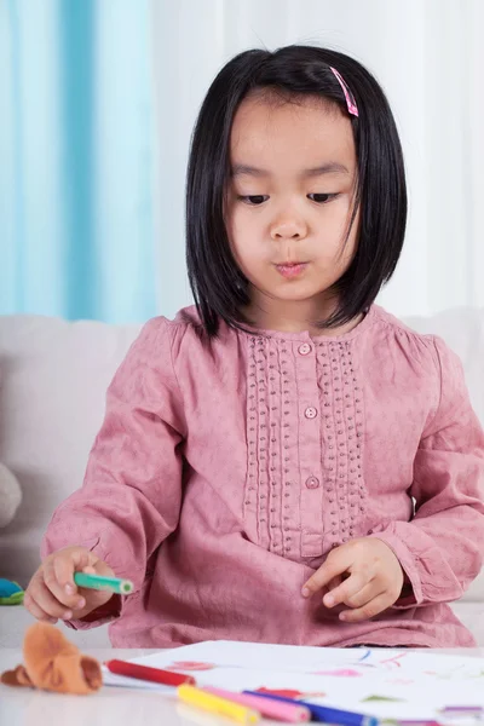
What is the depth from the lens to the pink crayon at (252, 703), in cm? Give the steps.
Opposite edges: (204, 690), (310, 713)
Actual span across the view ~ 6.1 cm
Apparent span = sqrt((310 - 204)**2 + (713 - 690)**2) = 108 px
Focal length ~ 1870 px
Distance = focal length * actual span / apparent span = 1870 * 6.1 / 108 = 105.6 cm
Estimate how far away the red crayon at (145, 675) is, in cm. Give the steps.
Opposite edges: (105, 664), (194, 684)
Actual span across the view ~ 5.4 cm
Apparent span = sqrt((194 - 105)**2 + (684 - 664)**2) = 91 px
Distance = focal length * actual span / apparent span = 1870 * 5.4 / 91 = 111.0 cm
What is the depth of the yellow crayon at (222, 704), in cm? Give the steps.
Opposite edges: (177, 691), (259, 722)
Actual span across the view ~ 5.0 cm
Apparent span = sqrt((259 - 177)**2 + (722 - 691)**2) = 88 px
Distance = focal length * actual span / apparent span = 1870 * 5.0 / 88 = 106.2 cm
